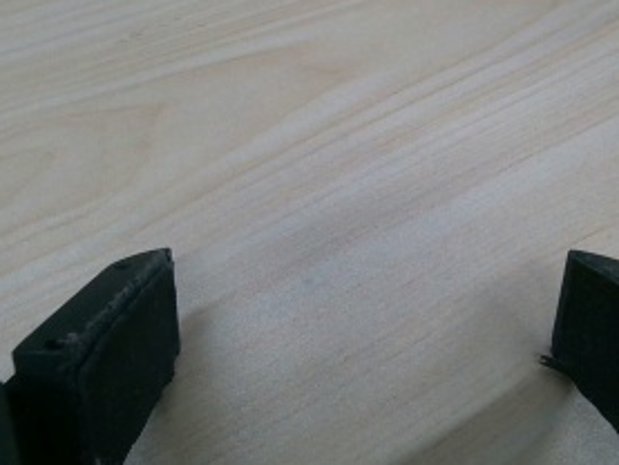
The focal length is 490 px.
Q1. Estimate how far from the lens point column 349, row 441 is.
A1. Approx. 102 millimetres.

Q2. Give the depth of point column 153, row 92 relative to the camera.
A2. Approx. 152 millimetres.

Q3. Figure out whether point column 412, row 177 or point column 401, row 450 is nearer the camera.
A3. Point column 401, row 450.

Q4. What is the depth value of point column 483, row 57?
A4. Approx. 153 millimetres.

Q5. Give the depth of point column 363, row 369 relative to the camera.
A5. Approx. 109 millimetres.

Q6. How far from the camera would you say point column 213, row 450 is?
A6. Approx. 103 millimetres.

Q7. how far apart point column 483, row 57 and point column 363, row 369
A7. Approx. 106 millimetres.

